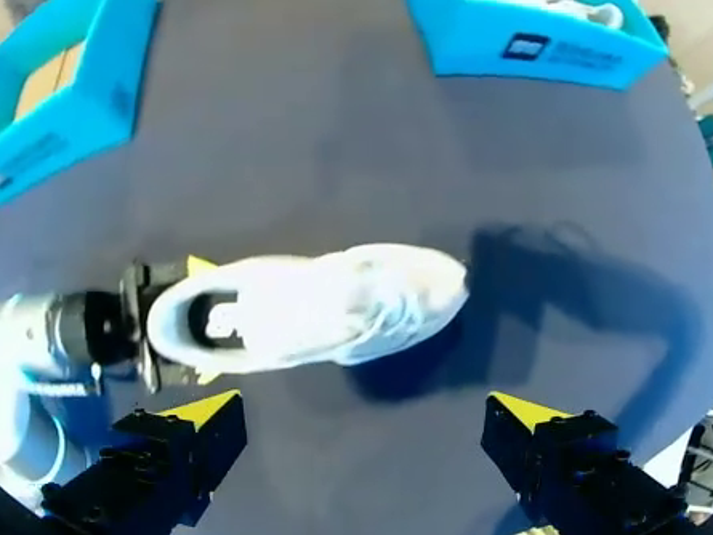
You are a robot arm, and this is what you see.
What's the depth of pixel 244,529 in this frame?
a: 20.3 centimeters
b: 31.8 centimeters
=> b: 31.8 centimeters
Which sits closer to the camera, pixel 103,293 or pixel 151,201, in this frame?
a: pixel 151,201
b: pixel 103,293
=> b: pixel 103,293
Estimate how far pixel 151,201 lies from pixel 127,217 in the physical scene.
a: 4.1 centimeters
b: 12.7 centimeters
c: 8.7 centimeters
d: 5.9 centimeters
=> a: 4.1 centimeters
